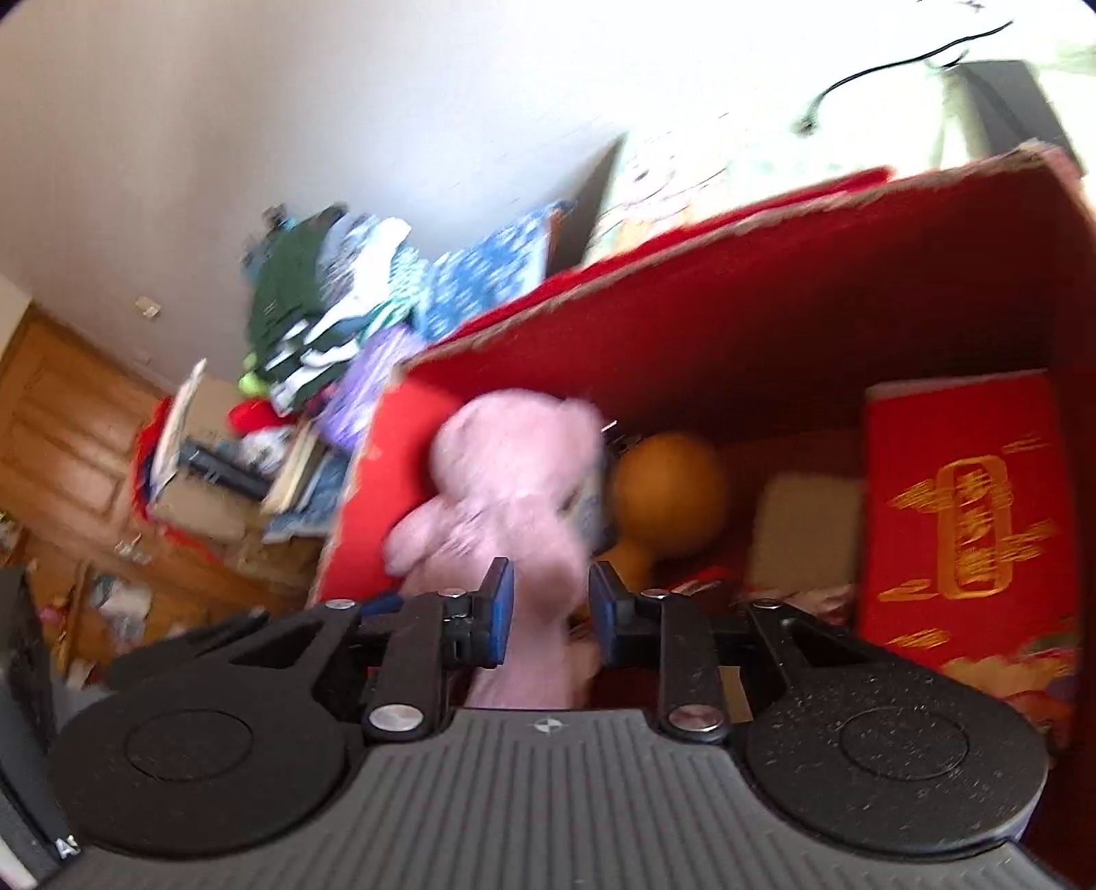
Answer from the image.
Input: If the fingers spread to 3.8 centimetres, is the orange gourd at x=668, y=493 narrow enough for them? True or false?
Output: false
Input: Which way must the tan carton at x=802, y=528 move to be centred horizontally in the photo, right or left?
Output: left
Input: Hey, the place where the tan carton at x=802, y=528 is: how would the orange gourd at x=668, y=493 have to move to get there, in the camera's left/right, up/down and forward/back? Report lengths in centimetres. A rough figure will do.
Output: right 5 centimetres, down 1 centimetre, back 2 centimetres
